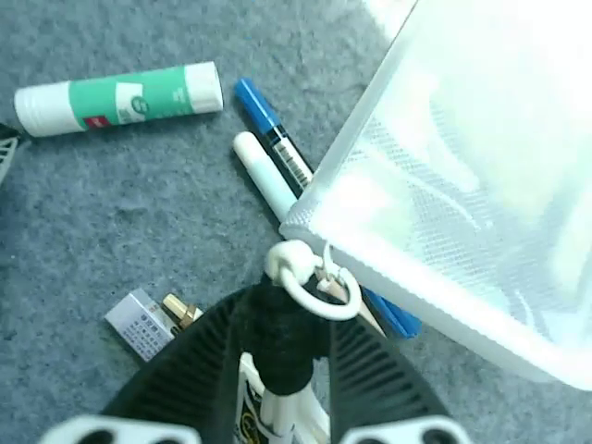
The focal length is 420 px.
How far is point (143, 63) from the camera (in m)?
0.186
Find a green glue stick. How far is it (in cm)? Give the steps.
Position in the image: (72, 105)
Edges: (17, 114), (219, 84)
Size in pixels = sqrt((219 - 17)^2 + (114 - 84)^2) = 204 px
Physical size ≈ 8.1 cm
Depth = focal length * physical size / size in pixels = 420 * 8.1 / 204 = 16.7 cm
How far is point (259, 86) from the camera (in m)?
0.192
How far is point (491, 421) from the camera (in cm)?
20.9
